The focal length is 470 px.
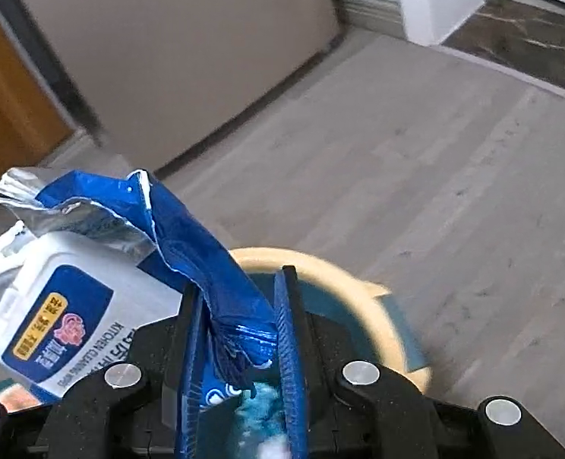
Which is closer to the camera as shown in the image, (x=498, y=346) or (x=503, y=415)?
(x=503, y=415)

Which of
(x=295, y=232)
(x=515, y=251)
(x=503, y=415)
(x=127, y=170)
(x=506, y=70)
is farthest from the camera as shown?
(x=127, y=170)

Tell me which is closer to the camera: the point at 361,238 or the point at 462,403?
the point at 462,403

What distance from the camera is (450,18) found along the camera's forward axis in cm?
91.3

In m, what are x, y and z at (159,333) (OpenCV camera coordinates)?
(-0.026, 0.023, 0.098)

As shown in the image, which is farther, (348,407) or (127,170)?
(127,170)

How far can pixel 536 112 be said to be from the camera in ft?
2.377

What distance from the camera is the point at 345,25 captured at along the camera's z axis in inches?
41.68

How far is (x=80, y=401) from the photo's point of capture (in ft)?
0.236

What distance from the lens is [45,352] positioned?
151 mm

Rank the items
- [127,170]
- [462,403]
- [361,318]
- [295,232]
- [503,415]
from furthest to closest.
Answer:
[127,170], [295,232], [462,403], [361,318], [503,415]

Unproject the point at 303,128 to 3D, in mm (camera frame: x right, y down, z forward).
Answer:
(41, -191, 878)

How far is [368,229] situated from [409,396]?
62.8cm

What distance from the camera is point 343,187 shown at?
759 mm

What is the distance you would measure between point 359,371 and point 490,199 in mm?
650

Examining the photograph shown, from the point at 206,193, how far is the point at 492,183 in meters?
0.496

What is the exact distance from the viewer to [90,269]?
0.422 feet

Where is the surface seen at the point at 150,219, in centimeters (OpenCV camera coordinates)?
(-3.4, -0.2, 11.9)

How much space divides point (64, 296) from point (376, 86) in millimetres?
858

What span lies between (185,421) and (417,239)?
618 millimetres

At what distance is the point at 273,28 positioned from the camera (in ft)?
2.853

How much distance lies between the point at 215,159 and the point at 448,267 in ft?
1.628

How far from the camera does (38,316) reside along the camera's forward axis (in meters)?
0.140
